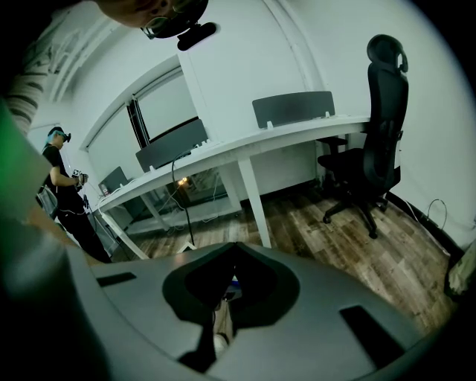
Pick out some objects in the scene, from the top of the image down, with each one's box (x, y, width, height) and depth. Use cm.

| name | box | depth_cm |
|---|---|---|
| gray desk divider | [252, 92, 83, 37] | 77.4 |
| gray desk divider | [136, 119, 72, 54] | 90.2 |

